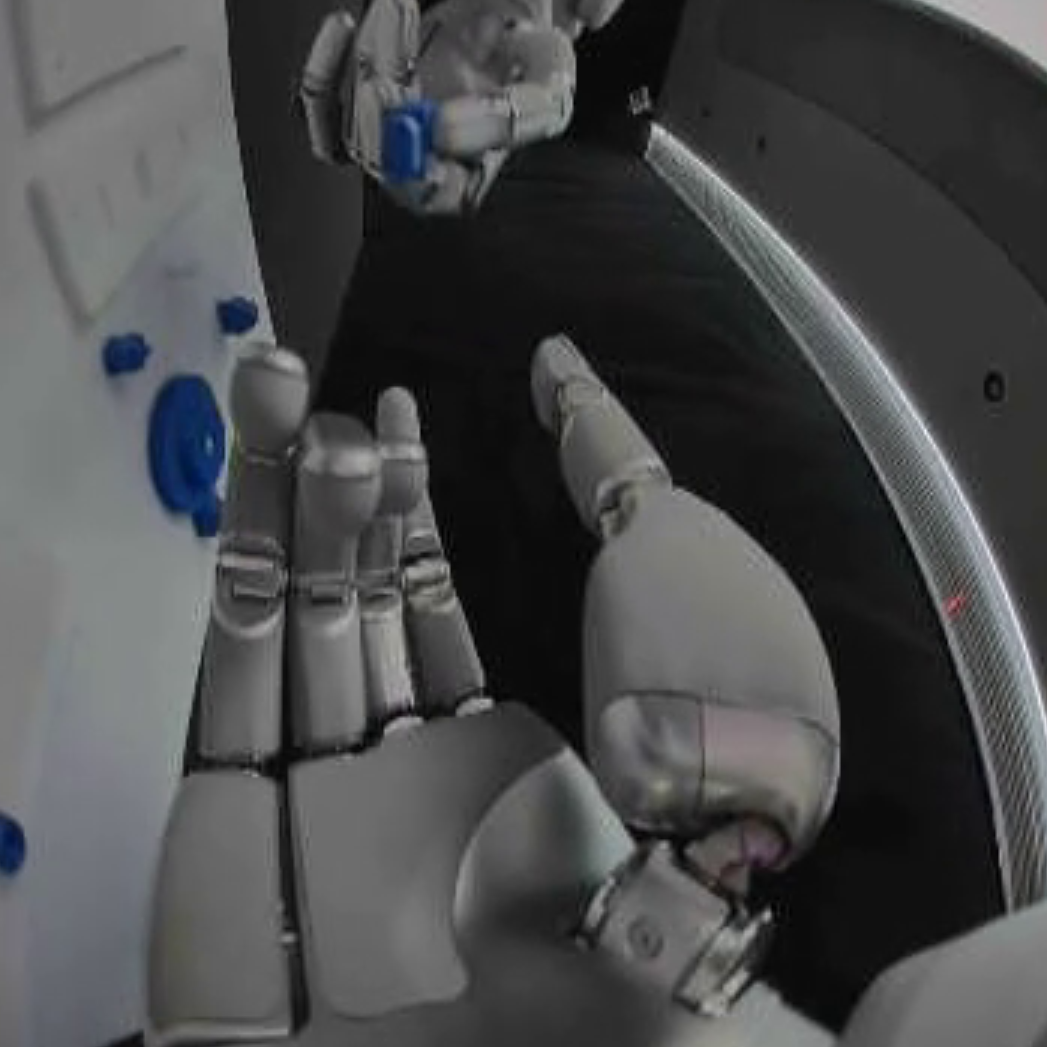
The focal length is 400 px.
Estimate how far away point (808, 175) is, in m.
1.257
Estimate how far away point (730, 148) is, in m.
1.697
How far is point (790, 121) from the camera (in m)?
1.270
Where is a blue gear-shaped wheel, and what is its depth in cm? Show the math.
Location: (187, 430)
Opposite edges: (189, 376), (189, 514)
Apparent size = 514 - 376 = 138 px
Actual size ≈ 5.9 cm
Depth = focal length × actual size / apparent size = 400 × 5.9 / 138 = 17.1 cm
